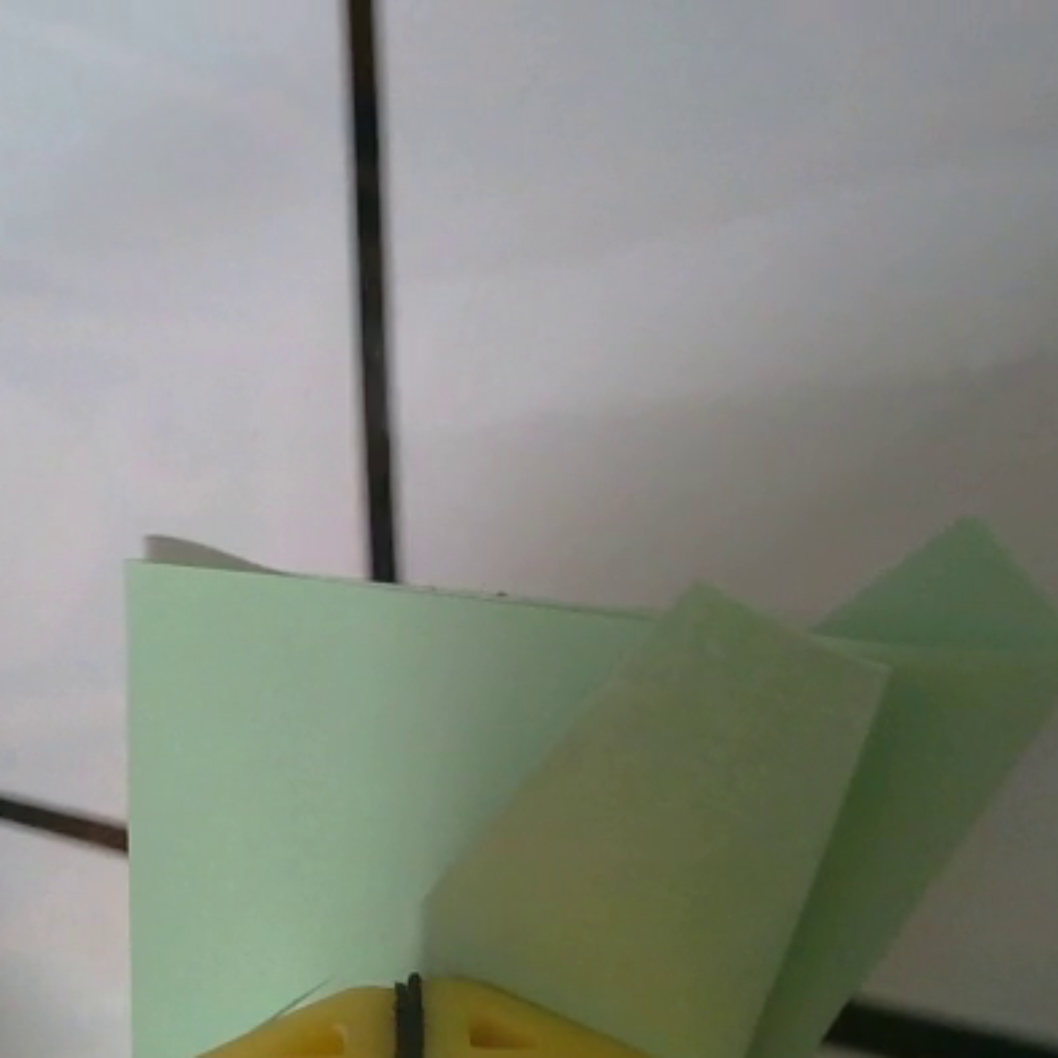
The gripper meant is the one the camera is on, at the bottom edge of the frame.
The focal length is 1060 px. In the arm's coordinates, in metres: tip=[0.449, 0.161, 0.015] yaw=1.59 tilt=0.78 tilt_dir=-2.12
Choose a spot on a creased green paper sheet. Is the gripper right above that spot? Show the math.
Creased green paper sheet: at (331, 731)
Spot straight below the gripper: (438, 1032)
Gap right in the picture ~ -0.012 m
Gap up in the picture ~ 0.026 m
Picture right, in the arm's axes = (cos(yaw), sin(yaw)) = (cos(1.59), sin(1.59)) = (-0.019, 1.000)
Picture up, in the arm's axes = (-sin(yaw), cos(yaw)) = (-1.000, -0.019)
Move = gap right * picture right + gap up * picture up = -0.012 * (-0.019, 1.000) + 0.026 * (-1.000, -0.019) = (-0.026, -0.012) m
Target = tip + move = (0.449, 0.161) + (-0.026, -0.012) = (0.423, 0.149) m
Length of the move = sqrt((-0.026)**2 + (-0.012)**2) = 0.029 m
Lined up (within 0.02 m)? 0.029 >= 0.02, so no
